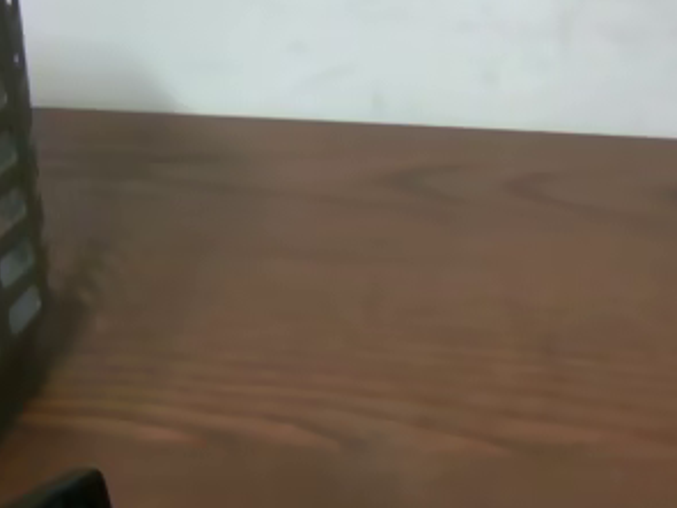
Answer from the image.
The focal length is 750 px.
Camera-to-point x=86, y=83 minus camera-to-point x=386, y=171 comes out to 10.3 cm.
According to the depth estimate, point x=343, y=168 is 54.8 cm from the camera.
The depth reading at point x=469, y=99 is 59.8 cm.
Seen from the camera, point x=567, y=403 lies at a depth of 33.7 cm.
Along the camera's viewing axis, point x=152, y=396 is 35.8 cm out.
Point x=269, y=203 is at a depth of 50.8 cm.
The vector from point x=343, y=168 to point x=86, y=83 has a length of 24.0 cm.
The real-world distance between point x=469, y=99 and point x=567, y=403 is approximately 32.6 cm.
